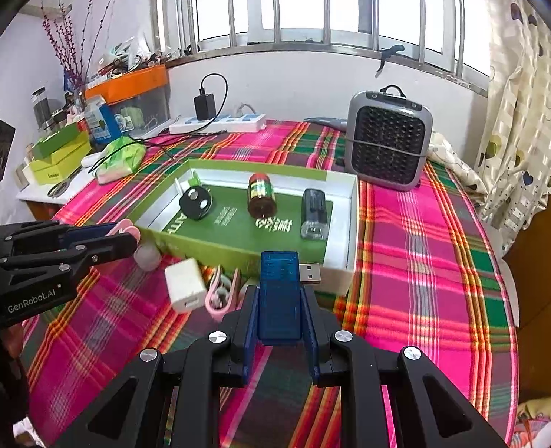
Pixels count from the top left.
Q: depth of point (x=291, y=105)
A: Relative to the camera, point (x=291, y=105) sits at a depth of 0.619 m.
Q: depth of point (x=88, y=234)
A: Relative to the camera, point (x=88, y=234) sits at a depth of 0.134 m.
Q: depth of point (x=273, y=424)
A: Relative to the camera, point (x=273, y=424) sits at a depth of 0.107 m.
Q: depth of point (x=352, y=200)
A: Relative to the camera, point (x=352, y=200) sits at a depth of 0.270 m.
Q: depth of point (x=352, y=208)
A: Relative to the camera, point (x=352, y=208) sits at a depth of 0.251 m.
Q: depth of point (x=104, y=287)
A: Relative to the camera, point (x=104, y=287) sits at a depth of 0.188 m.
